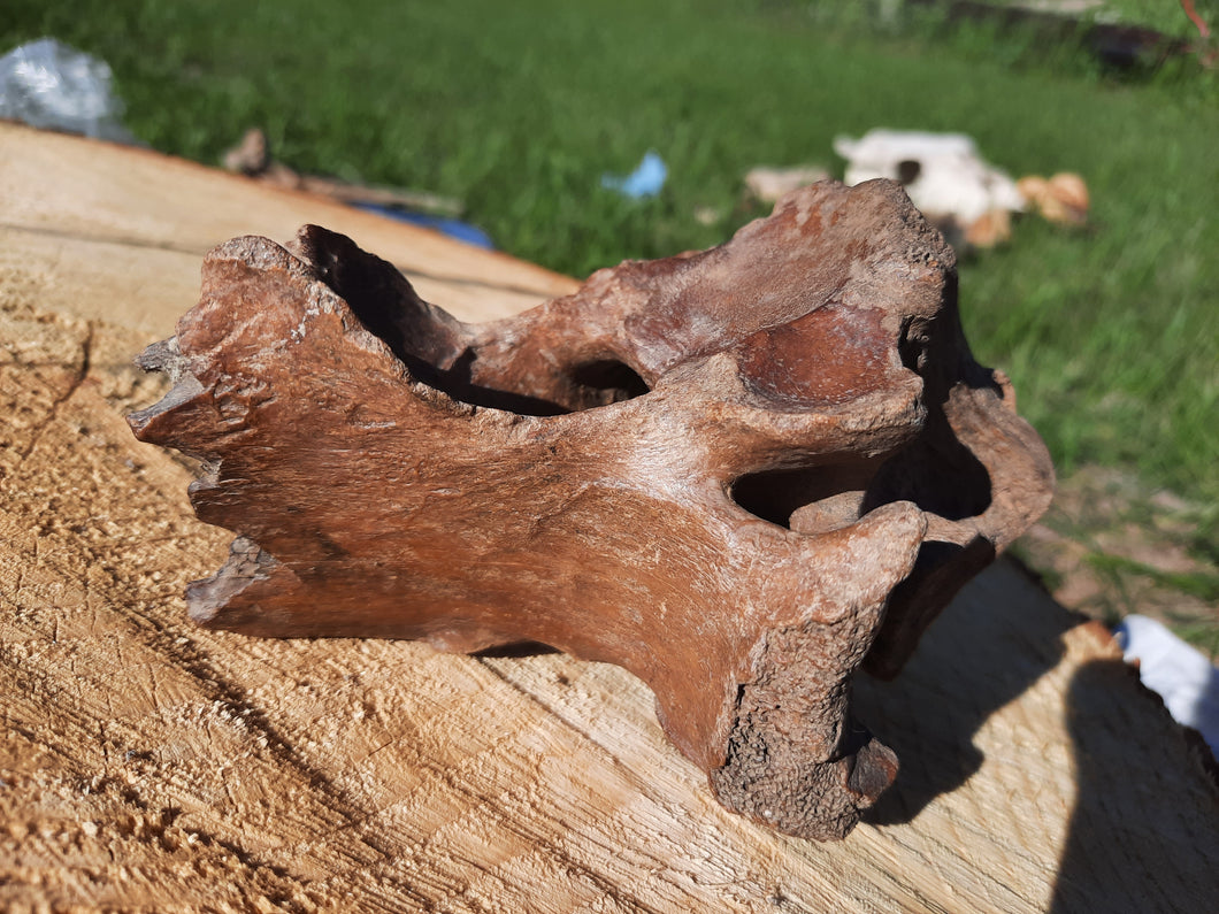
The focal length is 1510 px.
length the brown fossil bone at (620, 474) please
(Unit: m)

0.165 m.

